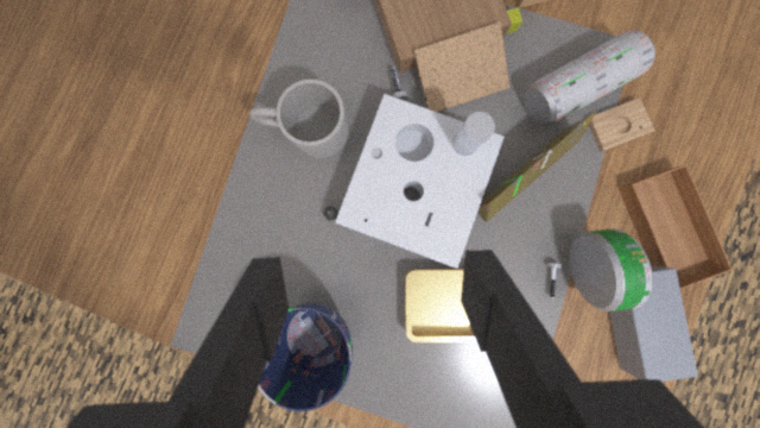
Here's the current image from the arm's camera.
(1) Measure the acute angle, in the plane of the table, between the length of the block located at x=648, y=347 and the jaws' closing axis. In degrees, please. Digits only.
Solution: 83
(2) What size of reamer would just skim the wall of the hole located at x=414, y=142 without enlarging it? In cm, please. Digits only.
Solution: 4
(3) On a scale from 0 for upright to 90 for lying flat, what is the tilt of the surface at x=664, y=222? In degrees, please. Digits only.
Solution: 90
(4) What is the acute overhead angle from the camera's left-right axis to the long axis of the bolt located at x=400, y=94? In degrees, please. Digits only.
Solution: 76
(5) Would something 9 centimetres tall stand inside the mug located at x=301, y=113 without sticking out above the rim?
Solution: No
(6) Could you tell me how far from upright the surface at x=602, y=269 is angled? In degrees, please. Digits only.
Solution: 0
